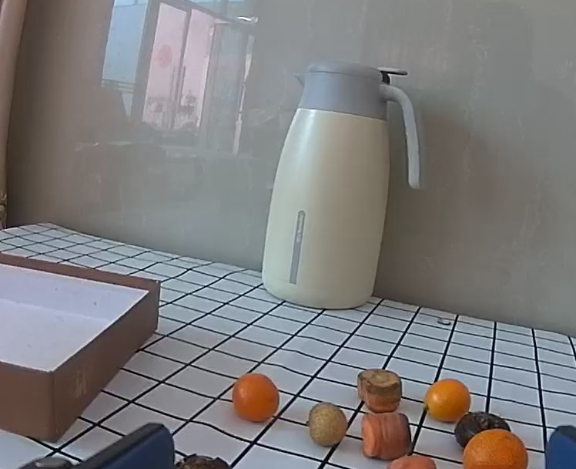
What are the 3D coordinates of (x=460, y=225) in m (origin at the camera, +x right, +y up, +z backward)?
(0.215, 0.013, -0.695)

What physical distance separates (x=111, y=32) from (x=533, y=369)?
780mm

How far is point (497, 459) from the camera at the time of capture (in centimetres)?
30.2

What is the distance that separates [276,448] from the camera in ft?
1.145

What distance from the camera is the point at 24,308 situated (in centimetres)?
51.5

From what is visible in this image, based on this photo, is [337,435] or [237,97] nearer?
[337,435]

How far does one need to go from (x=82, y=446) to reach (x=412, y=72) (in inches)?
22.79

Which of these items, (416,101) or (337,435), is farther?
(416,101)

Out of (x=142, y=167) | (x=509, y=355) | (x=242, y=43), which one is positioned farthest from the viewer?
(x=142, y=167)

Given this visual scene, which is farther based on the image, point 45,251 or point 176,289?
point 45,251

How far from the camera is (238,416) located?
0.384m

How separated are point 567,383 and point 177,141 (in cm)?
61.4

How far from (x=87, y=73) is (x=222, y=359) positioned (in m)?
0.614

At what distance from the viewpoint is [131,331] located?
445mm

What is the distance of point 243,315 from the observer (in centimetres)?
59.9

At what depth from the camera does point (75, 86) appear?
2.929 ft

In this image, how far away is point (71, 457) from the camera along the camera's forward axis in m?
0.306

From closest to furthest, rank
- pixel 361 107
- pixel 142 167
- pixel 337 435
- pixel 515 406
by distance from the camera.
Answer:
pixel 337 435, pixel 515 406, pixel 361 107, pixel 142 167

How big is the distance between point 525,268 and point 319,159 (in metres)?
0.290

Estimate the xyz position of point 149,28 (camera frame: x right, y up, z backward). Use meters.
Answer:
(-0.219, 0.318, -0.833)

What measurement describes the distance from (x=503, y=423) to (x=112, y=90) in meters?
0.755

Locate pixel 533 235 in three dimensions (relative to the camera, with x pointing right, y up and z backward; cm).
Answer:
(30.0, 0.3, -66.3)

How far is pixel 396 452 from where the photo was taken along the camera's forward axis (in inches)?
13.29
